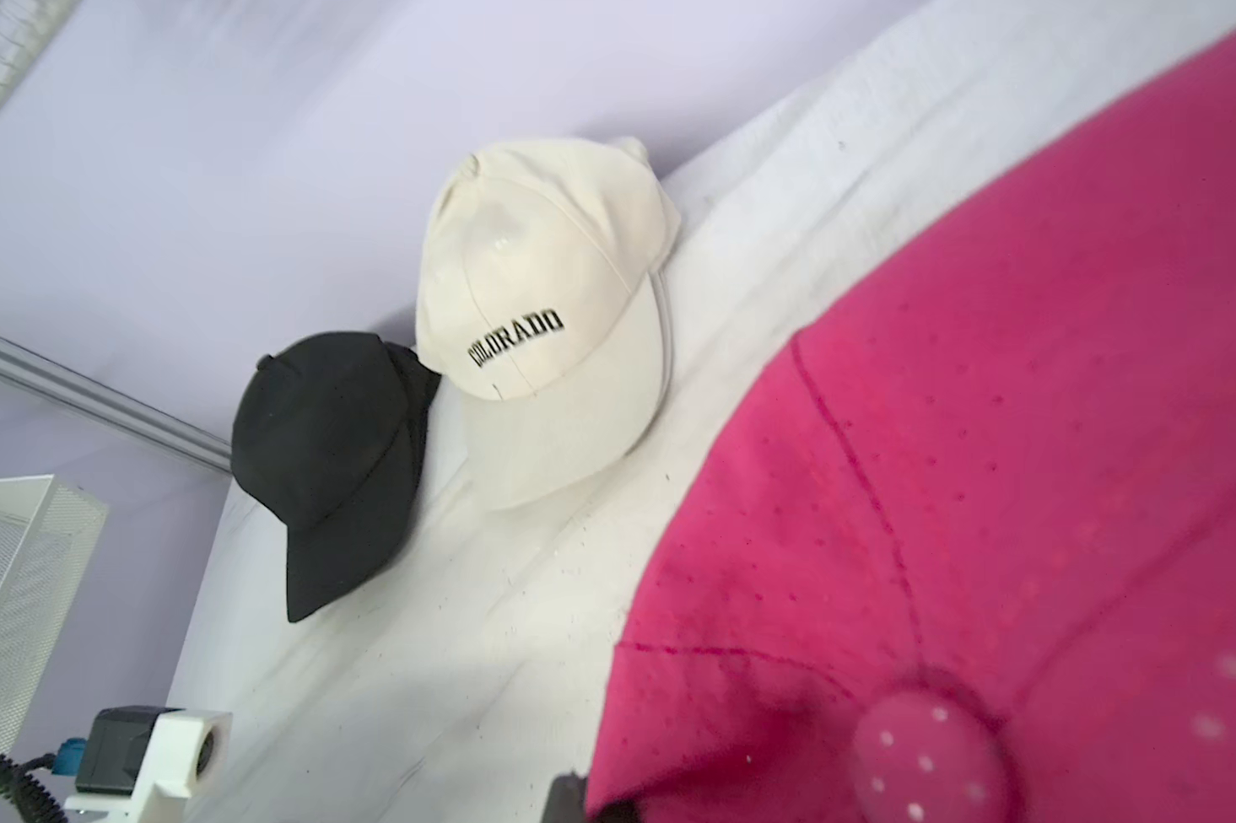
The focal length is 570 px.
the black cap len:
0.237 meters
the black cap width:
0.165 meters
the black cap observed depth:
0.462 meters
